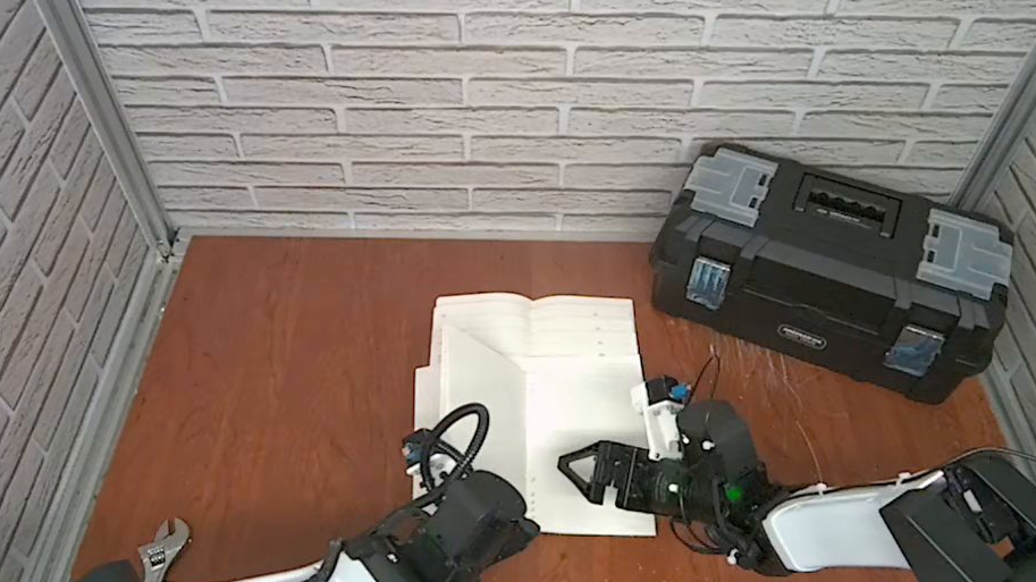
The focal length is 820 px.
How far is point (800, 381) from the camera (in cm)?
107.4
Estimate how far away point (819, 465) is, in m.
0.994
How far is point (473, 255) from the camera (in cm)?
121.2
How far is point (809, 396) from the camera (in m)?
1.062
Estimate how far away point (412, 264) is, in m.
1.205
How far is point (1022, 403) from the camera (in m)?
1.094
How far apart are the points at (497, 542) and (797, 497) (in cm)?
25.8
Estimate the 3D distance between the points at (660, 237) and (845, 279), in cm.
23.4
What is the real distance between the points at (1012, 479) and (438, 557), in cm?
41.7
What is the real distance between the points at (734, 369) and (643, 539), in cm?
27.9
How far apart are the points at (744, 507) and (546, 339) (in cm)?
40.0
